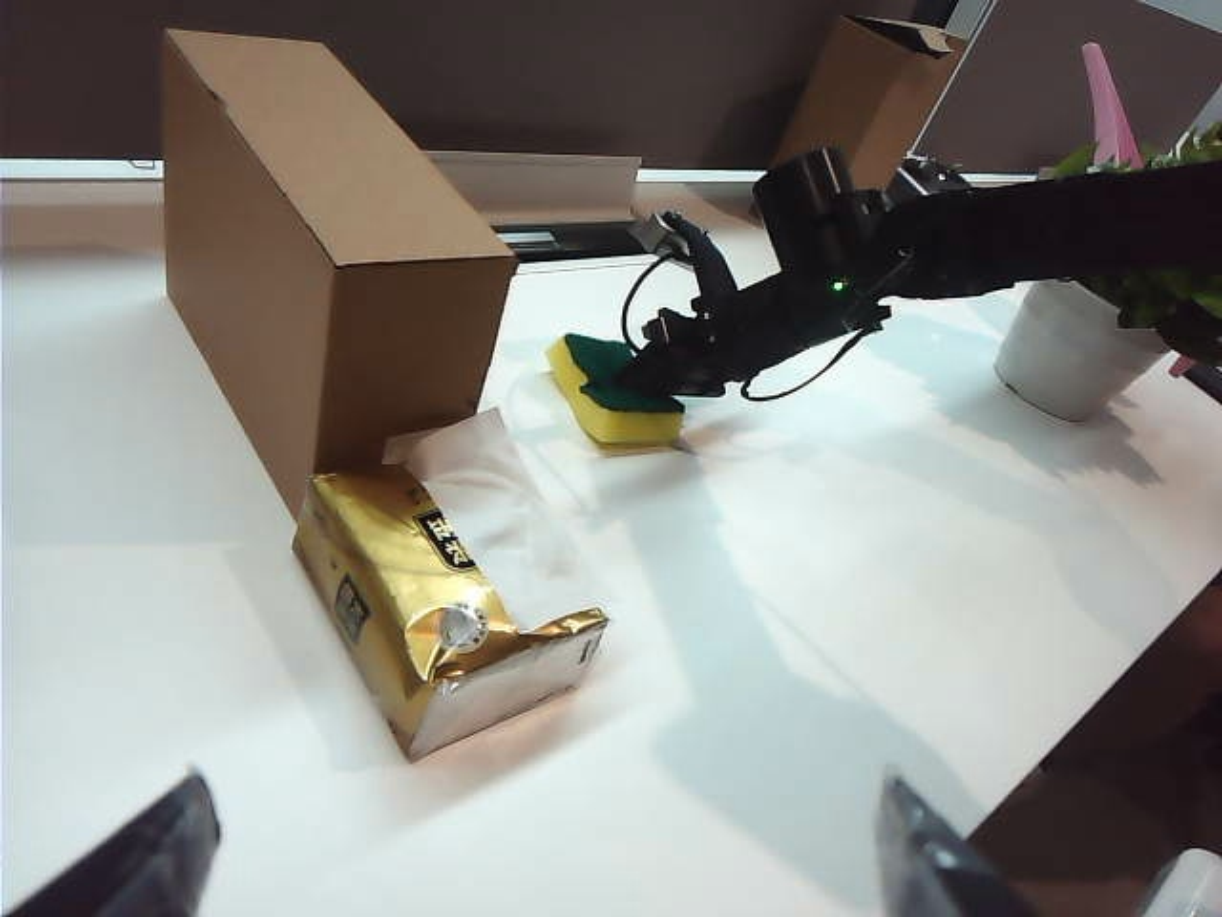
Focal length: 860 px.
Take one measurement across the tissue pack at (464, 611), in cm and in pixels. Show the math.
True size: about 13.8 cm
Endpoints: (388, 467), (518, 711)
Size in the image = sqrt((518 - 388)^2 + (711 - 467)^2) = 276 px
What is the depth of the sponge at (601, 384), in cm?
63.7
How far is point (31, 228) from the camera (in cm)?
58.7
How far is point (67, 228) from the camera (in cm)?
59.8
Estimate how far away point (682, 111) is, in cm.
97.1
